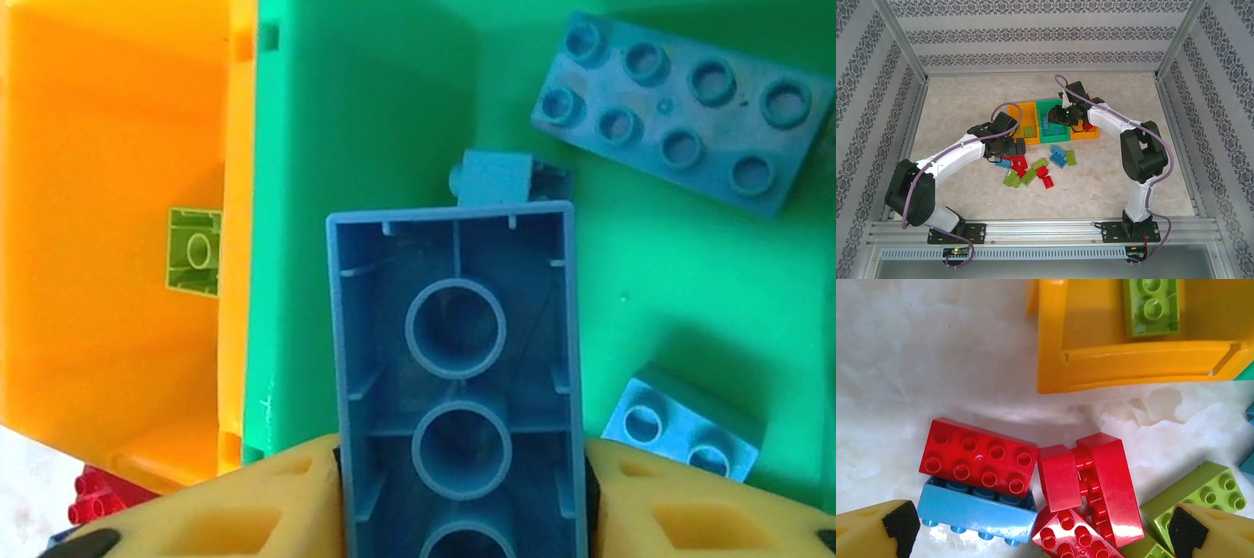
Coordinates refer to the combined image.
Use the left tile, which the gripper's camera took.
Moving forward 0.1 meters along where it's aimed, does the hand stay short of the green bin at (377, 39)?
No.
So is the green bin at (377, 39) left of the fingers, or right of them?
Left.
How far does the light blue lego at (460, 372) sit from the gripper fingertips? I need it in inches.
Around 1.0 inches.
